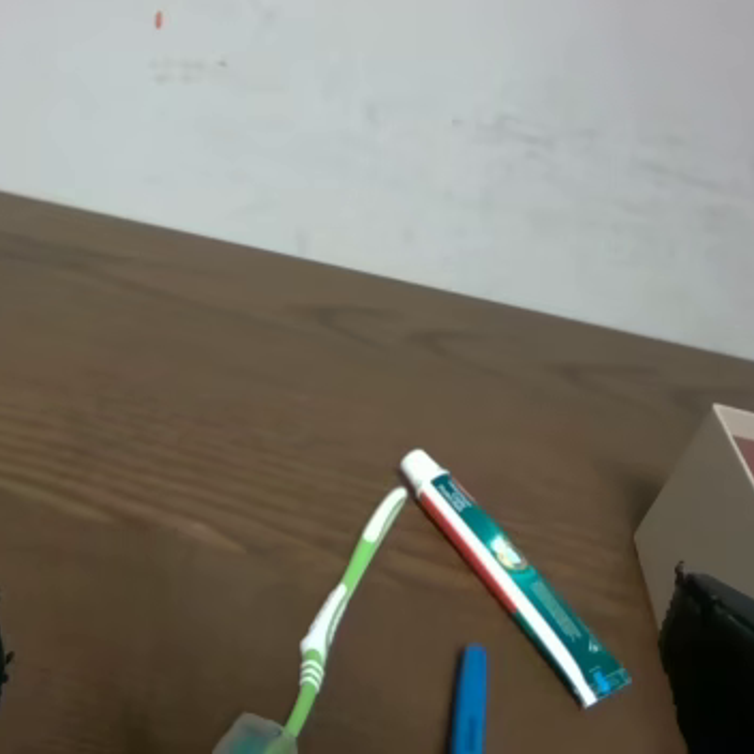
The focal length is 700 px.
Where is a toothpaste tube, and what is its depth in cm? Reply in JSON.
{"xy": [594, 675], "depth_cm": 28.9}
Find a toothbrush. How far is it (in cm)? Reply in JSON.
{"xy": [318, 643], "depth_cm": 27.7}
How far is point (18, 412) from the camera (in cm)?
37.4
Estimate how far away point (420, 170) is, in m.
0.575
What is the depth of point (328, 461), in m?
0.389
